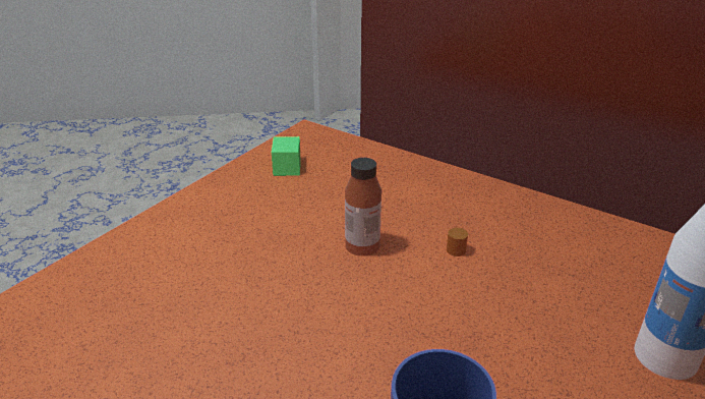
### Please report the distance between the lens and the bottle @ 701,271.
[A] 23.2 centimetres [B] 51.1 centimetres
[B] 51.1 centimetres

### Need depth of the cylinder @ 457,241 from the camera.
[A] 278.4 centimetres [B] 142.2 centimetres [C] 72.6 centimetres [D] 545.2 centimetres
[C] 72.6 centimetres

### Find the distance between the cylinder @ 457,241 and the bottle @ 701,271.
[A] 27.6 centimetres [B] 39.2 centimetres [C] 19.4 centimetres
[A] 27.6 centimetres

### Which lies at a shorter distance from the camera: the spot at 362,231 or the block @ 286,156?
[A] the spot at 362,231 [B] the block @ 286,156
[A] the spot at 362,231

